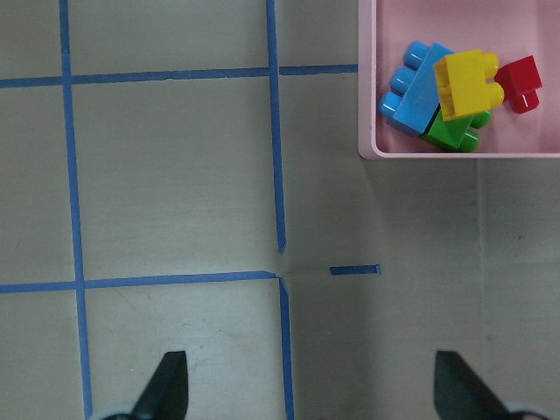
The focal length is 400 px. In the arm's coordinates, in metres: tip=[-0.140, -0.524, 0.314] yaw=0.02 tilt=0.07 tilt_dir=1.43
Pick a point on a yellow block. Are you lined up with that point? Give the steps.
Yellow block: at (464, 73)
Where the gripper would land: (290, 251)
Error right in the image ≈ 0.176 m
Error up in the image ≈ 0.187 m
Image right, in the arm's axes = (cos(yaw), sin(yaw)) = (cos(0.02), sin(0.02)) = (1.000, 0.020)
Image up, in the arm's axes = (-sin(yaw), cos(yaw)) = (-0.020, 1.000)
Move = error right · image right + error up · image up = 0.176 · (1.000, 0.020) + 0.187 · (-0.020, 1.000) = (0.172, 0.191) m
Goal = tip + move = (-0.140, -0.524) + (0.172, 0.191) = (0.032, -0.333) m
Distance to move = √(0.172² + 0.191²) = 0.257 m
Lined up (within 0.02 m)? 0.257 ≥ 0.02, so no
